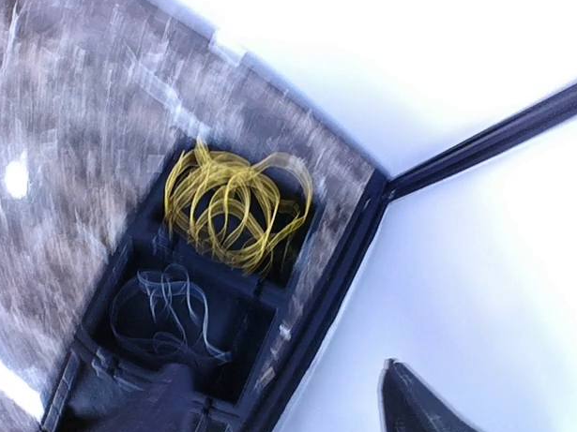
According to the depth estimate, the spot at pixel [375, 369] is 13 inches from the camera.
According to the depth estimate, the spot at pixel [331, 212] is 18 inches from the camera.
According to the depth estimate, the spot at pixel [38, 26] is 12 inches from the camera.
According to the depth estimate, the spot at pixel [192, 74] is 16 inches from the camera.
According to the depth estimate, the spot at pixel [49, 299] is 11 inches from the camera.
